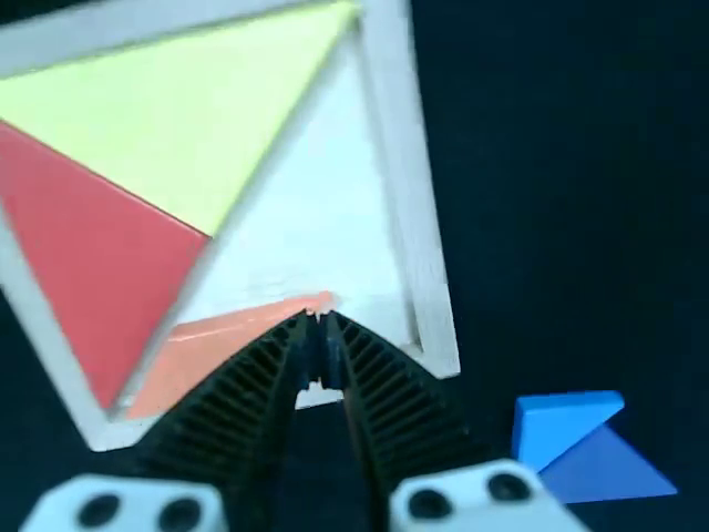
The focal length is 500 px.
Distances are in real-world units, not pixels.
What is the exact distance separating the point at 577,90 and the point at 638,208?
0.041m

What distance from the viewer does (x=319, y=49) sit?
12.9 centimetres

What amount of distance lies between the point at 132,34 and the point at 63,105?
26 millimetres

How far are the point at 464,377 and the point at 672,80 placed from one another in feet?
0.353

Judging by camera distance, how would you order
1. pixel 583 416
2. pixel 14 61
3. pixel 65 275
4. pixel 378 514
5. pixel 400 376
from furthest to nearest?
pixel 583 416 → pixel 65 275 → pixel 14 61 → pixel 400 376 → pixel 378 514

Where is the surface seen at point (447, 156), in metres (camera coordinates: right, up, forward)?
(0.023, 0.031, 0.142)

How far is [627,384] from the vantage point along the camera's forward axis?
173 millimetres

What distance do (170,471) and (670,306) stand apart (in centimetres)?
15.6

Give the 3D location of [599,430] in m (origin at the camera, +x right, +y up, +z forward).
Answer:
(0.082, -0.058, 0.177)

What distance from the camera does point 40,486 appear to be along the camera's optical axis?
0.175 metres

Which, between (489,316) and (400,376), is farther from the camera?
(489,316)

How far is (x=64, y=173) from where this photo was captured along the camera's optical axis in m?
0.134

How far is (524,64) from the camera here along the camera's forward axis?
5.31 inches

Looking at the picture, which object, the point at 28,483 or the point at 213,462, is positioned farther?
the point at 28,483

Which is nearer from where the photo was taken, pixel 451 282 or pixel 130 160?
pixel 130 160

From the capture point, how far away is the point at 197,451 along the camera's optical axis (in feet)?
0.280

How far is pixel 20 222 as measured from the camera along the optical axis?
5.45 inches

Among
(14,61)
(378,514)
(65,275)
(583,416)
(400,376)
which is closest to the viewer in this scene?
(378,514)

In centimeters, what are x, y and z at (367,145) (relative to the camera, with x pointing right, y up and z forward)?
(0.0, 3.4, 13.9)

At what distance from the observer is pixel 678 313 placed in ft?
0.541

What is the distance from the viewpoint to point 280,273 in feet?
0.496

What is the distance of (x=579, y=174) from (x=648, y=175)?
0.068ft

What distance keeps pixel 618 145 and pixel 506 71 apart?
40 millimetres
